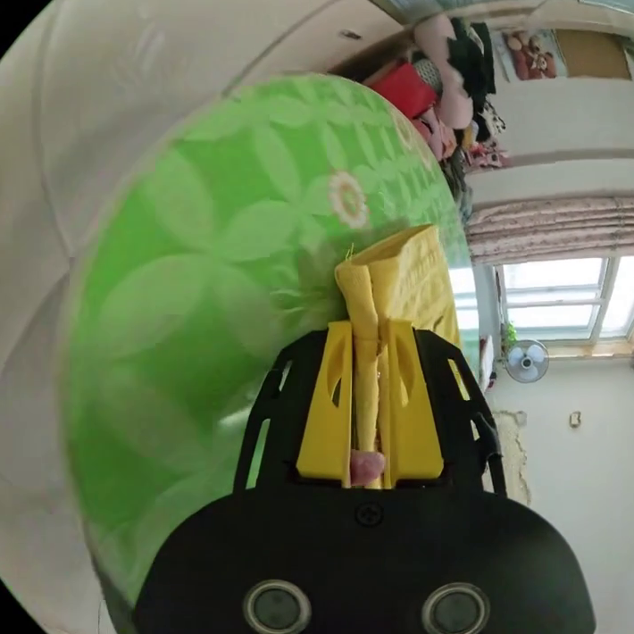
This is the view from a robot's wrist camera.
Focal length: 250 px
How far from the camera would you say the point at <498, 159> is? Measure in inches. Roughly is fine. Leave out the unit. 53
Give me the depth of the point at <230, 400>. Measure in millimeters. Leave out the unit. 124
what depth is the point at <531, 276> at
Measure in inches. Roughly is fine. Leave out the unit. 86
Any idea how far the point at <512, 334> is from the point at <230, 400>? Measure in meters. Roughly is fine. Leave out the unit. 3.42
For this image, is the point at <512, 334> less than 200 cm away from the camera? no
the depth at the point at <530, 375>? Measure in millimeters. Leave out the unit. 2079
